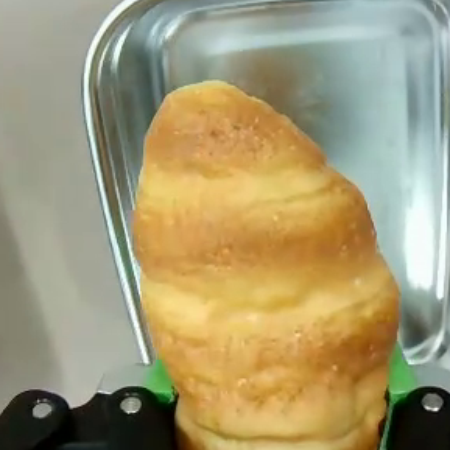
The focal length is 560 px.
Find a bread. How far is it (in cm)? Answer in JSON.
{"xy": [263, 291], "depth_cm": 9.3}
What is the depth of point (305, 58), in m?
0.194
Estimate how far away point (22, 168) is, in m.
0.207
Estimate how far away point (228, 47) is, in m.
0.191
